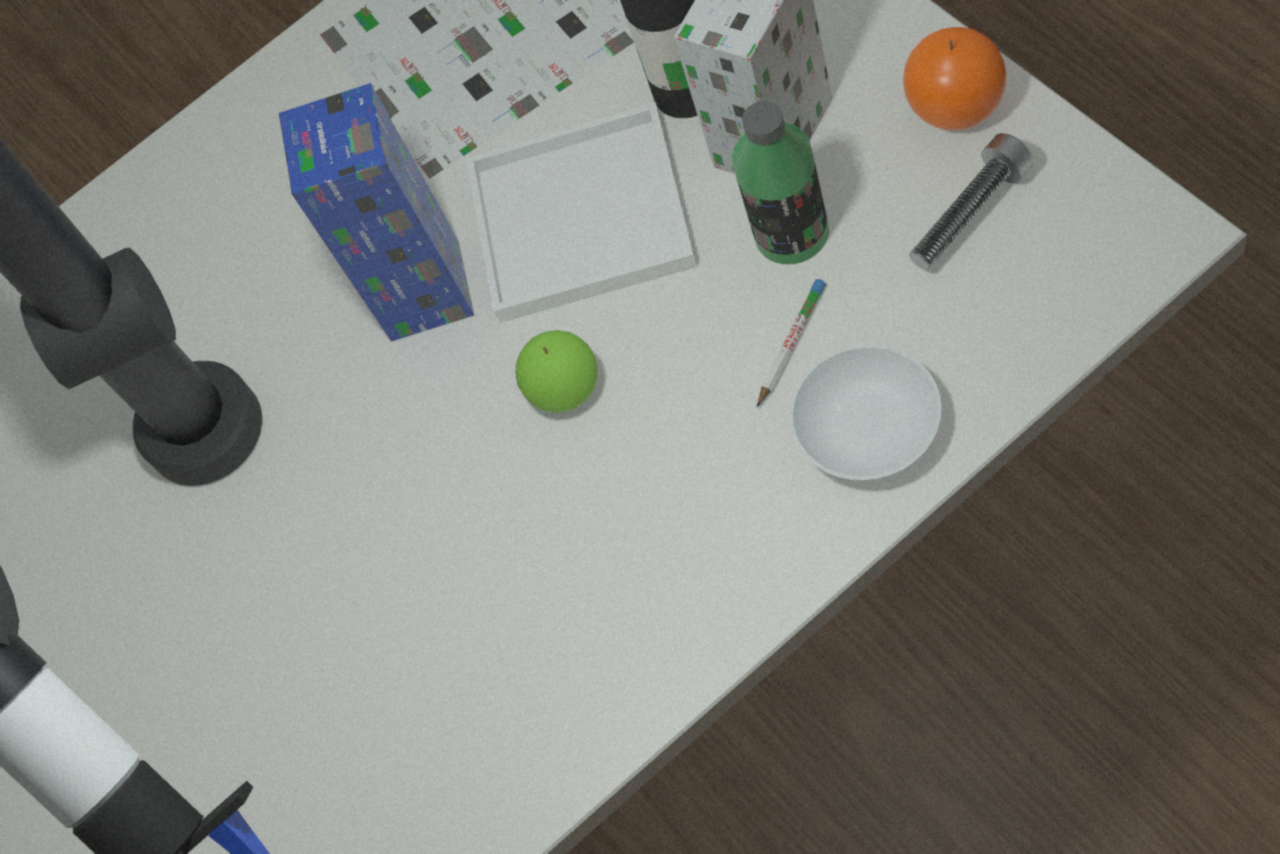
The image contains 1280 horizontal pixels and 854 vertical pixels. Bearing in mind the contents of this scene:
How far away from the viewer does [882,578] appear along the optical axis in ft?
6.859

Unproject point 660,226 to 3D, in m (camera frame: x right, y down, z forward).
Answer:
(0.017, -0.164, 1.492)

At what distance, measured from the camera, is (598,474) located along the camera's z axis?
4.610 ft

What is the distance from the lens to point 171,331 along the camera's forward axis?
4.419 ft

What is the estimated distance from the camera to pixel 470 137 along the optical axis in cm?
157.9

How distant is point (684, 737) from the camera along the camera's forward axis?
1.307 m

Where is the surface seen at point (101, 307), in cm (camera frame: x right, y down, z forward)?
(-38.1, -8.4, 129.3)

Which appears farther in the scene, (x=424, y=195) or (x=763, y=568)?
(x=424, y=195)

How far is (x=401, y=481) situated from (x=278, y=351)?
0.573ft

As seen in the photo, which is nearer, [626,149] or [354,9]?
[626,149]

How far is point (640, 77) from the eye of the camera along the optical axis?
1.569 meters

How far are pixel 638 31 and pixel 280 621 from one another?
540mm

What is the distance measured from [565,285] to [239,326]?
0.289 m

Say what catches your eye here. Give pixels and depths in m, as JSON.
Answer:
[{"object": "pencil", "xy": [791, 339], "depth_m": 1.412}, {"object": "box", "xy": [752, 66], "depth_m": 1.346}]

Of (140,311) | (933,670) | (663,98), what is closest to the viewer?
(140,311)

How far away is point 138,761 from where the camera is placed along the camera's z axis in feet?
3.411

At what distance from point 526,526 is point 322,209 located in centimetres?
28.3

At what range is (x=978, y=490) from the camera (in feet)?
6.936
